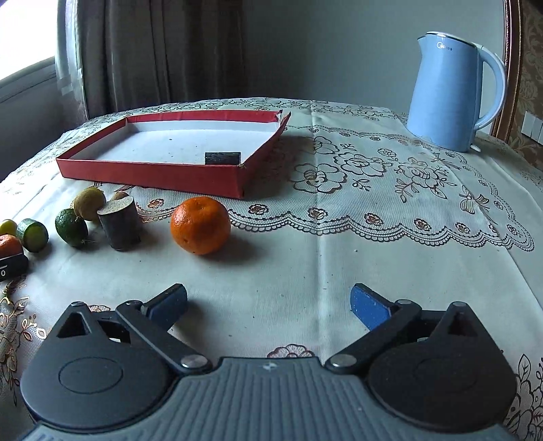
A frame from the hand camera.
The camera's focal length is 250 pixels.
**The blue kettle lands on which side, left or right, if the image is flipped side-to-side? Return JSON.**
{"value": "left"}

**Which way should the blue kettle slide to get farther from the centre of the photo, right or left? Return JSON.**
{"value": "right"}

**If the gripper traveled in a straight line from the camera to each object, which trip would be shorter, the blue kettle or the small orange at x=200, y=226? Return JSON.**
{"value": "the small orange"}

**Considering only the blue kettle and the small orange at x=200, y=226, is the blue kettle in the foreground or the background? Return JSON.**
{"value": "the background"}

